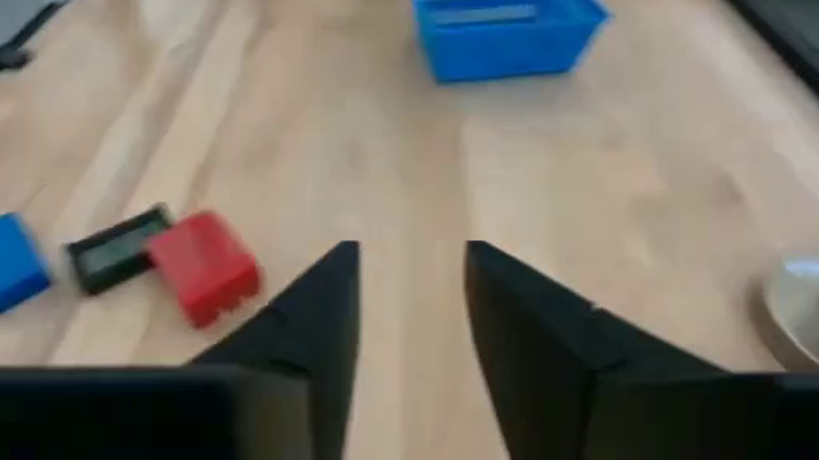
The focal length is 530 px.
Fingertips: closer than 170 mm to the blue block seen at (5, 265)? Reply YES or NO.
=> NO
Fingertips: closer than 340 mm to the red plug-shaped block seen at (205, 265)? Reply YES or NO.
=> YES
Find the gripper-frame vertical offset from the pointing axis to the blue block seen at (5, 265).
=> 100 mm down
